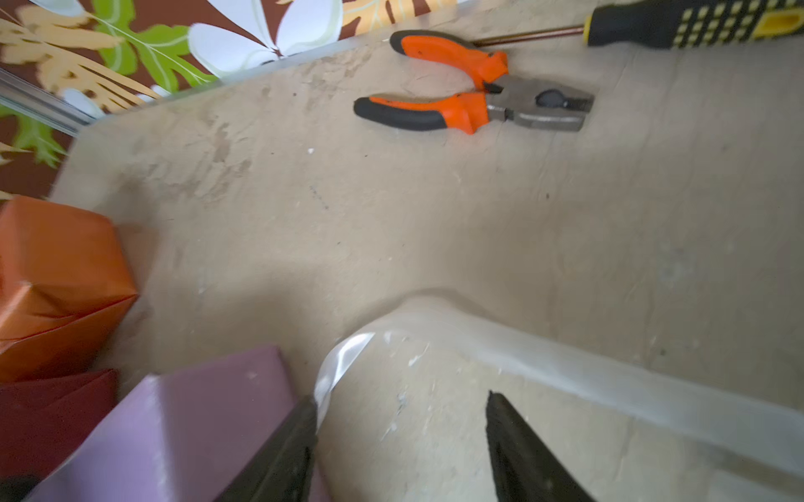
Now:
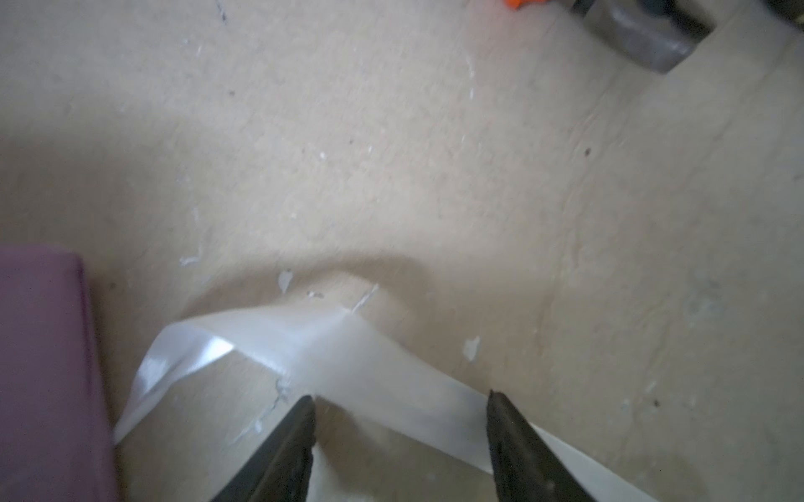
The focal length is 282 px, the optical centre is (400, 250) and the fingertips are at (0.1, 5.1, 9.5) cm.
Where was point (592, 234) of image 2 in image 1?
[568, 247]
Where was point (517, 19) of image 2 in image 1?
[477, 138]
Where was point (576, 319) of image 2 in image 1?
[576, 307]
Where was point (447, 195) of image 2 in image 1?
[465, 255]
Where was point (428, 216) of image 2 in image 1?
[457, 272]
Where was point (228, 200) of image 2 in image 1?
[350, 299]
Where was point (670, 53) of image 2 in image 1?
[570, 124]
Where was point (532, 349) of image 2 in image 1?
[549, 337]
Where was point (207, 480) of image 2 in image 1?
[374, 464]
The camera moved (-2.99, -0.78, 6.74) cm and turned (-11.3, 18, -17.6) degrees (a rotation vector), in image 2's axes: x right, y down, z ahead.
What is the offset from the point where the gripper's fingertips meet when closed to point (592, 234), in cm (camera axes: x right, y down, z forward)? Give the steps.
Match in image 1: (568, 247)
Lens distortion: small
Corrected for the turn = (568, 247) rotated by (11.3, -18, 17.6) degrees = (468, 228)
Disparity in x = 468 - 592 = -124 px
Pixels from centre = 468 - 400 = 68 px
Depth = (focal length * move right - pixels from centre * move ahead) / disparity = (282 * (-2.99) - 68 * 6.74) / (-124) = (-843.18 - 458.32) / (-124) = -1301.5 / (-124) = 10.5 cm
Right of the camera = (x - centre x) * depth / focal length = (592 - 400) * 10.5 / 282 = 7.1 cm
Down from the camera = (y - centre y) * depth / focal length = (234 - 250) * 10.5 / 282 = -0.6 cm
From the fingertips = (right, down, depth) - fingertips = (7.1, -0.6, 10.5) - (0.1, 5.1, 9.5) = (7.0, -5.7, 1.0) cm
If I closed now, would that point be between the fingertips? no
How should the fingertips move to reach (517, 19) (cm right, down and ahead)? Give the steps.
Match in image 1: (477, 138)
Lens distortion: small
Corrected for the turn = (477, 138) rotated by (11.3, -18, 17.6) degrees = (430, 94)
Disparity in x = 430 - 517 = -87 px
Pixels from centre = 430 - 400 = 30 px
Depth = (focal length * move right - pixels from centre * move ahead) / disparity = (282 * (-2.99) - 30 * 6.74) / (-87) = (-843.18 - 202.2) / (-87) = -1045.38 / (-87) = 12.0 cm
Right of the camera ≈ 5.0 cm
Down from the camera ≈ -9.2 cm
From the fingertips = (right, down, depth) - fingertips = (5.0, -9.2, 12.0) - (0.1, 5.1, 9.5) = (4.9, -14.3, 2.5) cm
If I closed now, would that point be between the fingertips? no
